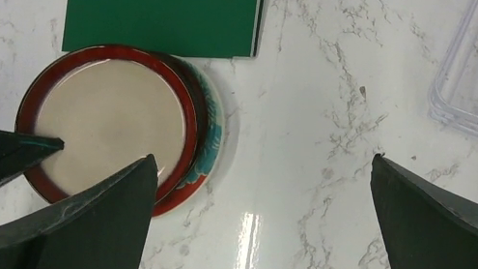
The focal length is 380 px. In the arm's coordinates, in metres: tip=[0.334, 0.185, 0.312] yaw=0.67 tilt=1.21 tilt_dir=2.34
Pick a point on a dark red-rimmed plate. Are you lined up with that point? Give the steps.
Dark red-rimmed plate: pixel (90, 57)
Spot straight below the gripper: (336, 216)
Error right in the picture ≈ -0.280 m
Error up in the picture ≈ 0.190 m
Picture right, in the arm's axes = (cos(yaw), sin(yaw)) = (cos(0.67), sin(0.67)) = (0.784, 0.621)
Picture up, in the arm's axes = (-sin(yaw), cos(yaw)) = (-0.621, 0.784)
Move = error right · picture right + error up · picture up = -0.280 · (0.784, 0.621) + 0.190 · (-0.621, 0.784) = (-0.338, -0.025) m
New position = tip + move = (0.334, 0.185) + (-0.338, -0.025) = (-0.004, 0.160) m
Length of the move = √((-0.338)² + (-0.025)²) = 0.339 m
Lined up (within 0.02 m)? 0.339 ≥ 0.02, so no
